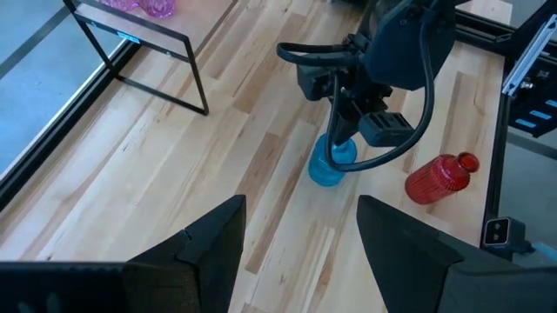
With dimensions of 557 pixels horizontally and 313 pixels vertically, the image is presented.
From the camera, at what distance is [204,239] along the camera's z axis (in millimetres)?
69

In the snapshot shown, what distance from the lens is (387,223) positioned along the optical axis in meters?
0.083

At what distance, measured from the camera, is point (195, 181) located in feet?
1.567

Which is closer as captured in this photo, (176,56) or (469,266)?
(469,266)

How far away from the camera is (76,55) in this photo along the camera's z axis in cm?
161.2

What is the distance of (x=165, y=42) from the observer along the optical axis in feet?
1.283

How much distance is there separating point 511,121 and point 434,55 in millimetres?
713

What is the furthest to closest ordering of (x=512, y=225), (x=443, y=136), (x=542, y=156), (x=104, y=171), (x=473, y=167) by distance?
(x=542, y=156) → (x=443, y=136) → (x=104, y=171) → (x=512, y=225) → (x=473, y=167)

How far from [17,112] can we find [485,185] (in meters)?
1.993

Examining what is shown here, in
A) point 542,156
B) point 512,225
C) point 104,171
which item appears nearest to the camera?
point 512,225

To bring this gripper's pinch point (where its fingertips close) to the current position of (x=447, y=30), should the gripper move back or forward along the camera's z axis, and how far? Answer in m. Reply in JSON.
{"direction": "forward", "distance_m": 0.101}

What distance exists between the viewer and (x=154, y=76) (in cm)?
55.6

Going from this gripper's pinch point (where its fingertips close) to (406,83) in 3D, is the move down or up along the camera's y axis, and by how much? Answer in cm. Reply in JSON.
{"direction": "up", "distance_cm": 8.5}

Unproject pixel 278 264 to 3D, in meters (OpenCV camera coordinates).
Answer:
(-0.003, 0.163, 0.433)

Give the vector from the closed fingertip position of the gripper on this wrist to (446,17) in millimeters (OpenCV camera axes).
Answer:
(112, -122, 95)

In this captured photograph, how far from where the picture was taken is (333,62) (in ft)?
0.955

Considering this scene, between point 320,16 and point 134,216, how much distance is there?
0.570 metres

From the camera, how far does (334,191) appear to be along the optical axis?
0.484m

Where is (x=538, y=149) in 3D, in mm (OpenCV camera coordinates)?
(1109, -41, 1199)

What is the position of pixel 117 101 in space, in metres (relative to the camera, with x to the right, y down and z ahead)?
(-0.308, -0.109, 0.529)

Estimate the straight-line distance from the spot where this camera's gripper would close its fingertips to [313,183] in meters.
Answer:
0.382

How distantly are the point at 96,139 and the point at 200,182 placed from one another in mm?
206

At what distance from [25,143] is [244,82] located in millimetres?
1446

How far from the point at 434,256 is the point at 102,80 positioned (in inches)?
24.33

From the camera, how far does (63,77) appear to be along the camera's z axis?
154.8 centimetres

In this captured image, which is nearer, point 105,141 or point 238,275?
point 238,275

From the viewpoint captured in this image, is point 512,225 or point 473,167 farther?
point 512,225
